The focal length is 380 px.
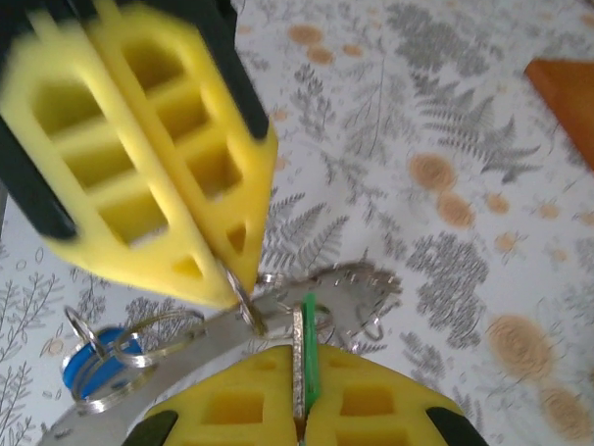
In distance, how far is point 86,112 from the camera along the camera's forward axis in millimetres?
76

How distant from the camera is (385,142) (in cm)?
33.5

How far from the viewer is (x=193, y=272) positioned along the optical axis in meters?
0.08

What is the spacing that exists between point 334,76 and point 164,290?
34.7cm

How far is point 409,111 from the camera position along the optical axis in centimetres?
36.2

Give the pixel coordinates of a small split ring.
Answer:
[251,317]

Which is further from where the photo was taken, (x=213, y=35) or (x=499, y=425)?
(x=499, y=425)

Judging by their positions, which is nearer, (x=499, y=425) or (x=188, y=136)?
(x=188, y=136)

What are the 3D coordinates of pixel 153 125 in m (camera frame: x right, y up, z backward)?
(-0.028, 0.019, -0.075)

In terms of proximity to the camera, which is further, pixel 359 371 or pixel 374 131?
pixel 374 131

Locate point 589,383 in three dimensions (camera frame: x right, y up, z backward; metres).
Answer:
(0.180, -0.099, -0.235)

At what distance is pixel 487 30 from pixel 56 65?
0.53 m

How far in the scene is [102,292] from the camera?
0.23m

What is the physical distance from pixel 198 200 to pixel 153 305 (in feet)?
0.58

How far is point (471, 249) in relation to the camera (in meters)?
0.28

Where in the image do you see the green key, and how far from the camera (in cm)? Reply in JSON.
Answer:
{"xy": [309, 343], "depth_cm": 7.7}

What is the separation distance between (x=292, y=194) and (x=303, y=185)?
0.01m

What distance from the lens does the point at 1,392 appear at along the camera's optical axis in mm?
199

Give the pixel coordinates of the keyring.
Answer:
(154,358)

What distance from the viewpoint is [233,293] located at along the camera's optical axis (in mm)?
84
